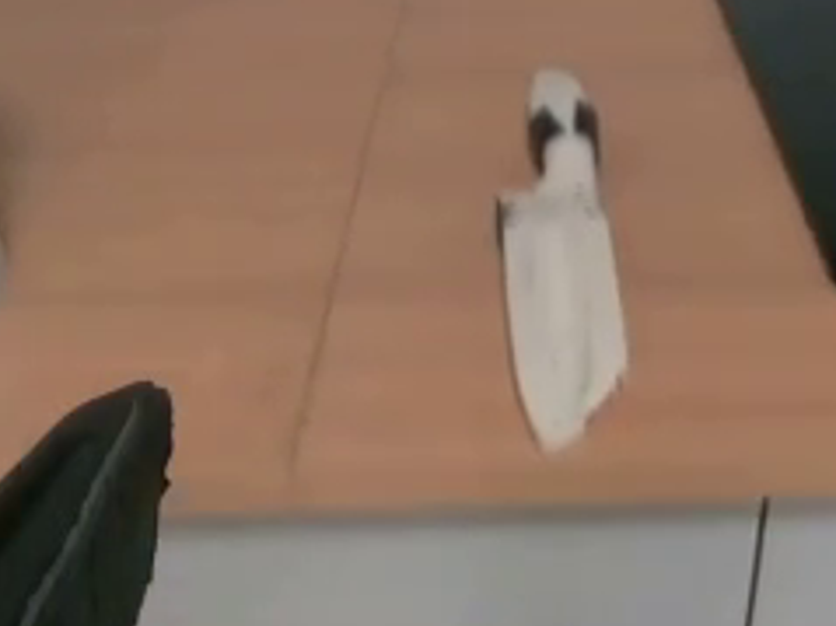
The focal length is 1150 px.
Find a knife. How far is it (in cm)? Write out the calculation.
Position in the image: (550, 229)
Opposite edges: (504, 266), (615, 252)
Size in the image = √((615 - 504)² + (266 - 252)²) = 112 px
Physical size ≈ 4.1 cm
Distance from the camera = focal length × physical size / size in the image = 1150 × 4.1 / 112 = 42.1 cm
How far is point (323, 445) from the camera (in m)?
0.38
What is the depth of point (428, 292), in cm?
43.2
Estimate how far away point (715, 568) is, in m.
0.44
